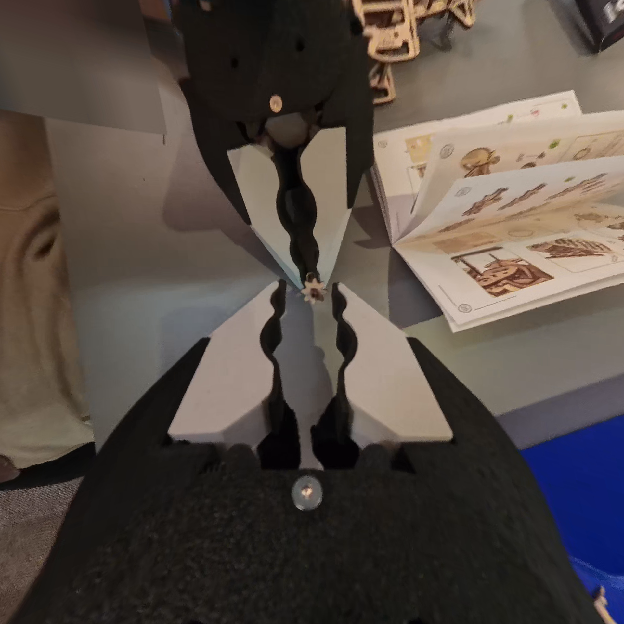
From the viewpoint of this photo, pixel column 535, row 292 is 142 millimetres away.
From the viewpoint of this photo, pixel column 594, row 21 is 214 millimetres away.
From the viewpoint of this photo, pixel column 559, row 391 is 194 millimetres away.
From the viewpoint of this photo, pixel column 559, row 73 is 225 millimetres away.
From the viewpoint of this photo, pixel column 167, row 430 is 64 millimetres away.
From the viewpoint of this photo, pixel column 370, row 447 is 60 millimetres away.
